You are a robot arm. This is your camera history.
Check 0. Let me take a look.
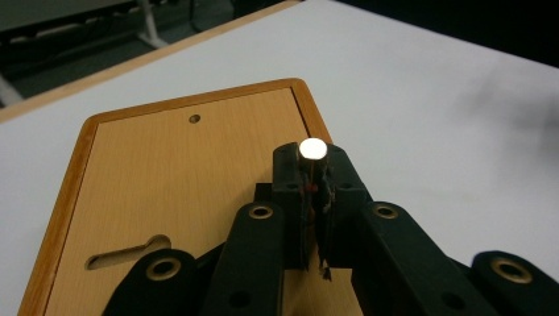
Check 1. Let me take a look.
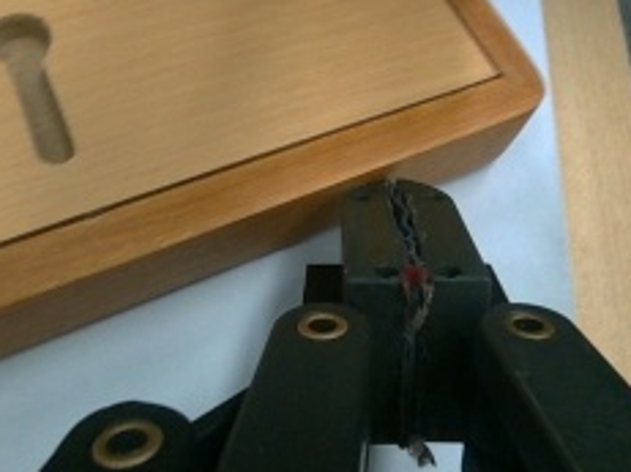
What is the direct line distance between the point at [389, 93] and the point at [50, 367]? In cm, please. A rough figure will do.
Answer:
8
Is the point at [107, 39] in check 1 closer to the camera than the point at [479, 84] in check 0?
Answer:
Yes
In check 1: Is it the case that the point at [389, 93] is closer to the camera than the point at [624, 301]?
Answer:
Yes
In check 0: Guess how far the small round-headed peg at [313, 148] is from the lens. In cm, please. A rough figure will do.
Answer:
8
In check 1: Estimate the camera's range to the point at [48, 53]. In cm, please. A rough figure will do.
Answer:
10
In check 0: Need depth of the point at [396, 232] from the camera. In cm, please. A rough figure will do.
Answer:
6
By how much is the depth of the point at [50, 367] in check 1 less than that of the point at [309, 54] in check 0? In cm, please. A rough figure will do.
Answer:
31
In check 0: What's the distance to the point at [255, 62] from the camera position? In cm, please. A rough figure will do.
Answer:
38
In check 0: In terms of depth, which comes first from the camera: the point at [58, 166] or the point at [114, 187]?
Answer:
point at [114, 187]
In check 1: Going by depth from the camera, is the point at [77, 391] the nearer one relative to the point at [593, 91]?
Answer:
Yes
